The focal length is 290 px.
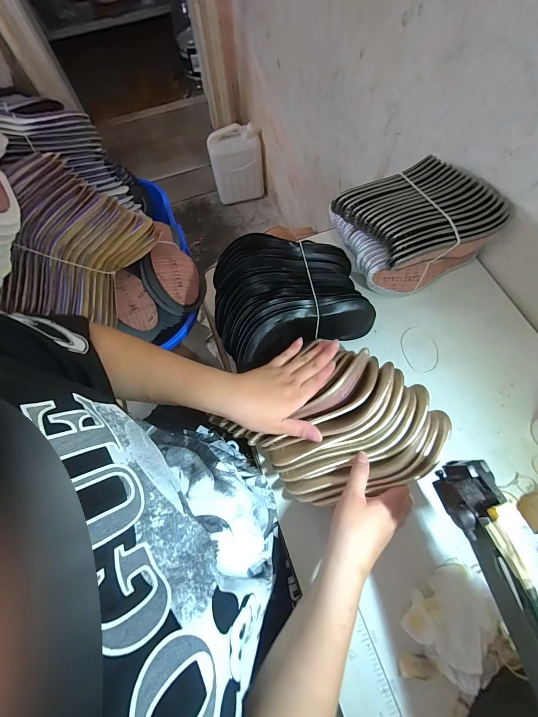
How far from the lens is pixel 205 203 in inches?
68.33

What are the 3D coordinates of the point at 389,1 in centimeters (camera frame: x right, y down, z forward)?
(22.1, -65.5, 52.6)

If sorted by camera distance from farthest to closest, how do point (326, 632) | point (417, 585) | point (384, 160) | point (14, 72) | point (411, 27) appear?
point (14, 72), point (384, 160), point (411, 27), point (417, 585), point (326, 632)

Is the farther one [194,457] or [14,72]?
[14,72]

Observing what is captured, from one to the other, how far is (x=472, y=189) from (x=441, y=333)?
0.742 ft

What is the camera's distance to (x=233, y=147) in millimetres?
1416

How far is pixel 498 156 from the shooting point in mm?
449

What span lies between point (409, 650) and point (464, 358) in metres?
0.407

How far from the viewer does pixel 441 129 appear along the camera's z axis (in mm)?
519

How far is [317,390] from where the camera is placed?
0.387m

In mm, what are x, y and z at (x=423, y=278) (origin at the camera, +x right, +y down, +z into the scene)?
(277, -143, 513)

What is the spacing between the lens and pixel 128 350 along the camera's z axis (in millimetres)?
368

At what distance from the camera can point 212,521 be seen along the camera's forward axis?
0.966ft

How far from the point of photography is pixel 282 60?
38.45 inches

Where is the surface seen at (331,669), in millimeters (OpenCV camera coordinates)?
(58, 290, 266)

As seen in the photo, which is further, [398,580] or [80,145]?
[80,145]

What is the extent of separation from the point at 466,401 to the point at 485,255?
282 mm

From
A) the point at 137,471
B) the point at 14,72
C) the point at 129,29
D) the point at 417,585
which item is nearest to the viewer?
the point at 137,471

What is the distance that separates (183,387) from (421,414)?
31.5 centimetres

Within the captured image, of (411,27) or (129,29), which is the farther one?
(129,29)

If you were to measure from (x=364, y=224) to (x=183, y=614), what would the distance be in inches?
20.50

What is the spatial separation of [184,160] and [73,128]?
133.1cm

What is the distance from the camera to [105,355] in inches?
14.05
